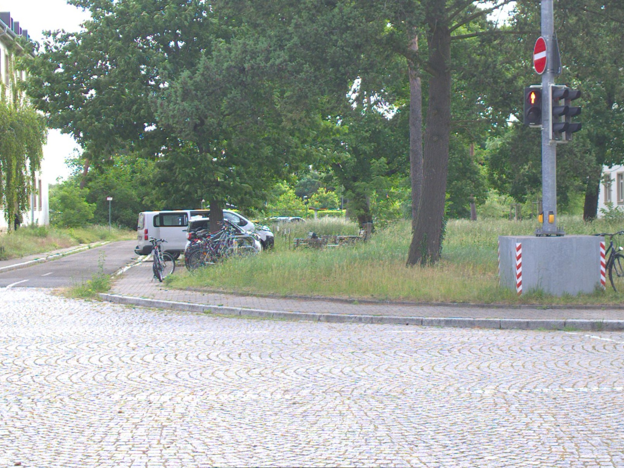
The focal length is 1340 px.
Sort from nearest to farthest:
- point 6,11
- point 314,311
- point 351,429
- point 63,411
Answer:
point 351,429
point 63,411
point 314,311
point 6,11

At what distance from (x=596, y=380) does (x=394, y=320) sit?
763cm

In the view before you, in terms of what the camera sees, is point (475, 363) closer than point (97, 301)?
Yes

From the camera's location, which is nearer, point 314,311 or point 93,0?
point 314,311

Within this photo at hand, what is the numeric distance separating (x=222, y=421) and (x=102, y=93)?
31763 millimetres

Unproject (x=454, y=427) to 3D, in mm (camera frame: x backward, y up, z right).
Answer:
(-9694, -1391, 1030)

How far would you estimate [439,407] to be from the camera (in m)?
10.7

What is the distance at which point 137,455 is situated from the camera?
8.60 meters

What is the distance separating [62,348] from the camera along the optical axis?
50.8 ft

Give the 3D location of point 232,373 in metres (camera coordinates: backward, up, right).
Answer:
(-12.80, -1.33, -0.76)

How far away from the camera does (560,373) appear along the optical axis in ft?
41.7

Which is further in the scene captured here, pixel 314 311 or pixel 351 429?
pixel 314 311

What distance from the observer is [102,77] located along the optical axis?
41310 millimetres

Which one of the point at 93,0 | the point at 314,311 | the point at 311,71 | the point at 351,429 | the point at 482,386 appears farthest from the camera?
the point at 93,0

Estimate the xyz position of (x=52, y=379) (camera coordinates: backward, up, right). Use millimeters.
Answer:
(-12582, -1364, -2445)

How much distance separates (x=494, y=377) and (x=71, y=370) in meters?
4.13

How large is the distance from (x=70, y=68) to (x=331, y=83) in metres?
17.7

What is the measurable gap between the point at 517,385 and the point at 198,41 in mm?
29320

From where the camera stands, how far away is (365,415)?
10235 millimetres

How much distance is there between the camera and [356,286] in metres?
23.8

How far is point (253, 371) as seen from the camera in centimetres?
1295

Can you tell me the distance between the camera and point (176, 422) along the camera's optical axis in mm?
9982

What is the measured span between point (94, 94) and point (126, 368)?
92.5 feet
